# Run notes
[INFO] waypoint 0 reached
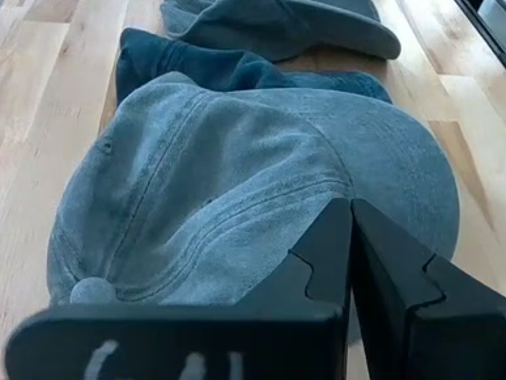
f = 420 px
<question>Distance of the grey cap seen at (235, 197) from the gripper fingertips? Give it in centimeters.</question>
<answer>9.8</answer>
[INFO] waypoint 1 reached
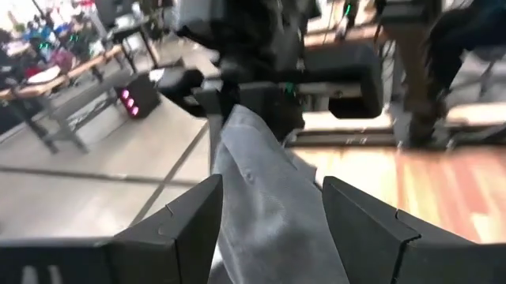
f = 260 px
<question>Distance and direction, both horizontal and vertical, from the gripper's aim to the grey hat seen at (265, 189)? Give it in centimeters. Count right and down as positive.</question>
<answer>-0.4, 1.9</answer>
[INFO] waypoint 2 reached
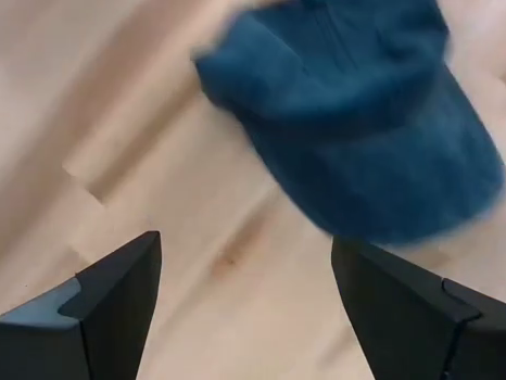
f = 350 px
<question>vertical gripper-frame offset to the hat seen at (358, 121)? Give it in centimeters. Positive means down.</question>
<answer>-2.2</answer>
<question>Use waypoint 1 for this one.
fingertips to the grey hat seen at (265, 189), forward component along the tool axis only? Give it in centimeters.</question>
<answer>3.1</answer>
